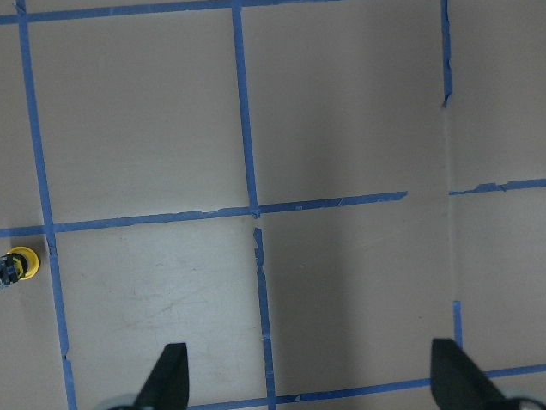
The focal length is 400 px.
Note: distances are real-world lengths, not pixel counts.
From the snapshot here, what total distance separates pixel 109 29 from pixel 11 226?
25.2cm

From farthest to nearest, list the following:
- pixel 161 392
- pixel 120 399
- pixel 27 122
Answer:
pixel 120 399 > pixel 27 122 > pixel 161 392

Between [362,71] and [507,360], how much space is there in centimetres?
40.8

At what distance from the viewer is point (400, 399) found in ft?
1.646

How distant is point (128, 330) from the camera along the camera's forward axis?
1.565 ft

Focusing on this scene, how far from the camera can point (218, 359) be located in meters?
0.485

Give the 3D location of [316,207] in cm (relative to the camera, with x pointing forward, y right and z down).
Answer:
(47.8, 5.2, 0.3)

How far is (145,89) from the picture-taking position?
0.457 meters

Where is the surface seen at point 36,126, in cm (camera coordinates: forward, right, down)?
(45.4, -26.9, -8.9)

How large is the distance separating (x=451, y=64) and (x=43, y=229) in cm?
51.9

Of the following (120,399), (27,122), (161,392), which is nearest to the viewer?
(161,392)

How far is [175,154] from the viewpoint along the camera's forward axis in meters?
0.464

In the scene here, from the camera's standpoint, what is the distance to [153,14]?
0.451 metres

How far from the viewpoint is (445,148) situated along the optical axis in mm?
481

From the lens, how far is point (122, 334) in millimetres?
477

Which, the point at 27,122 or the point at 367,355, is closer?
the point at 27,122

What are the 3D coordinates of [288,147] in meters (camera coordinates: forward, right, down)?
(0.471, 0.018, -0.068)

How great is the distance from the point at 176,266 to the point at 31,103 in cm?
24.7

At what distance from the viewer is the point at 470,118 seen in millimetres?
480

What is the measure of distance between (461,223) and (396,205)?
0.086m

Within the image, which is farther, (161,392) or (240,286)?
(240,286)

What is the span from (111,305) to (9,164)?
7.82 inches
